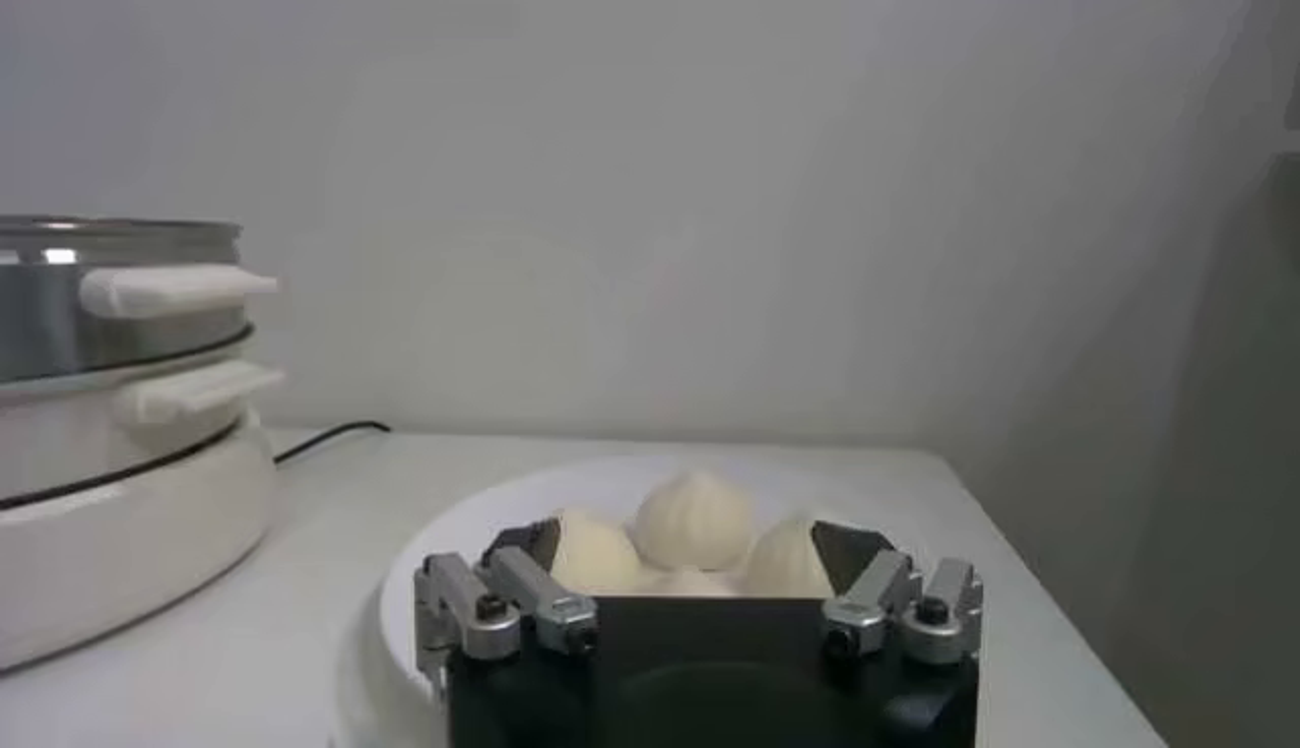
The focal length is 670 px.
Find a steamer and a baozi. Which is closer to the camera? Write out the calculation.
Steamer: at (122, 407), depth: about 34.6 cm
Baozi: at (697, 517), depth: about 41.8 cm
Comparison: 34.6 < 41.8
Answer: steamer
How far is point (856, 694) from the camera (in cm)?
13.3
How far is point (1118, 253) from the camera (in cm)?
59.5
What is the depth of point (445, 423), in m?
0.701
